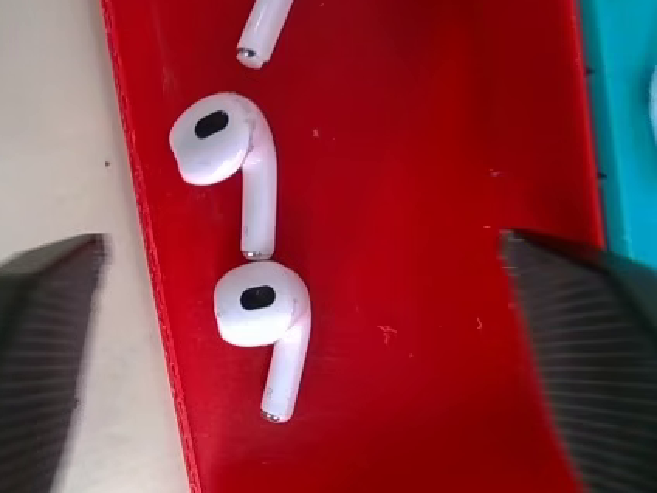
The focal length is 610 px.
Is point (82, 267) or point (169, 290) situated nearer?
point (82, 267)

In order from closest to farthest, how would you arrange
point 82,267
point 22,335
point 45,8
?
point 22,335, point 82,267, point 45,8

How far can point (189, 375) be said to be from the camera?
0.414ft

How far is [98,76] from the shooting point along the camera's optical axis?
0.399ft

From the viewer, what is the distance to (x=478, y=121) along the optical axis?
125 mm

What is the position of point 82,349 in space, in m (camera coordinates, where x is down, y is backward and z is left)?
(0.015, -0.090, 0.037)

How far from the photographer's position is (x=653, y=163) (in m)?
0.12

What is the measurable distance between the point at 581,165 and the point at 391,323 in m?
0.05

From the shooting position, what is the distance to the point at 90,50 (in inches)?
4.74

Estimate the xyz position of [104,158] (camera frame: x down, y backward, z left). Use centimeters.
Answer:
(-1.8, -12.4, 4.7)

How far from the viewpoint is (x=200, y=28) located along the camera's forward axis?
11.6cm

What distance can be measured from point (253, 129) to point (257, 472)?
72 mm

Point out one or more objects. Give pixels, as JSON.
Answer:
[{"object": "red tray", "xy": [409, 217]}]

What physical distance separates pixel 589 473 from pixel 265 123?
0.08 metres

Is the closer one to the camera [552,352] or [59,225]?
[552,352]

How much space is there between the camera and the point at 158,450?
13.0 cm

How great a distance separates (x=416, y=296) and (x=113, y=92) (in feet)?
0.25

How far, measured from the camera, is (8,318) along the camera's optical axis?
66mm
